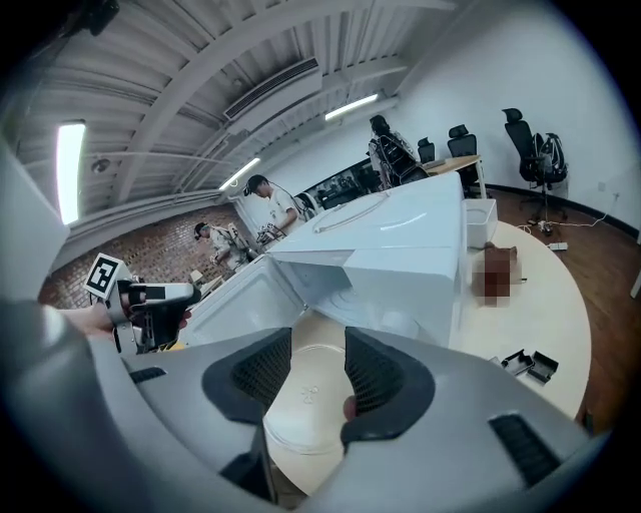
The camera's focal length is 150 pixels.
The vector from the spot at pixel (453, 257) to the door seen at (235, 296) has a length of forty-seven centimetres.
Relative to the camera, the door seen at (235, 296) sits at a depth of forty centimetres.
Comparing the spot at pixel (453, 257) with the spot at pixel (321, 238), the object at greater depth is the spot at pixel (321, 238).
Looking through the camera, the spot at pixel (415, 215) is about fifteen centimetres away.
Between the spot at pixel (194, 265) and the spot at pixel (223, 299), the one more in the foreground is the spot at pixel (223, 299).
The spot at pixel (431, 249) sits ten centimetres from the camera.
